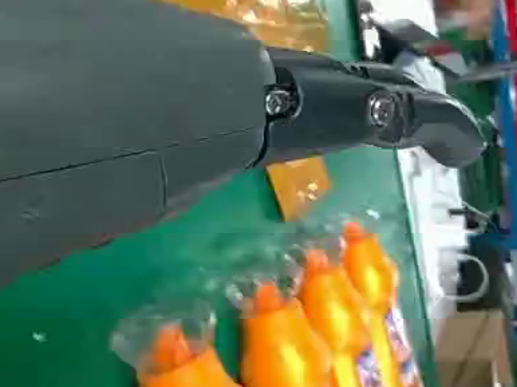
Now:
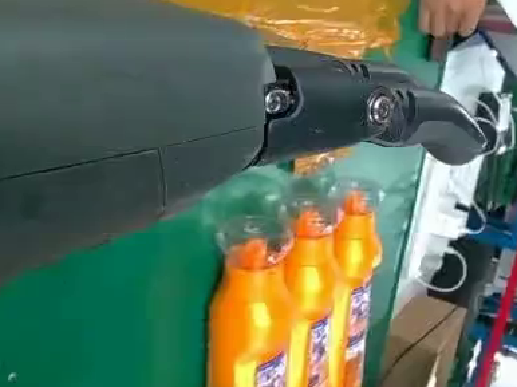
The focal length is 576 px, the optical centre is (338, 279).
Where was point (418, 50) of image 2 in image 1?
hidden
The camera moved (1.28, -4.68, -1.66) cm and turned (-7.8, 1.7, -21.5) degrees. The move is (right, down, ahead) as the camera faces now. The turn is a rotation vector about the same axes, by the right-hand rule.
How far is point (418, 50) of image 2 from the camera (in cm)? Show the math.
Same point in image 1: hidden, so can't triangulate
Depth by eye ≈ 80.6 cm
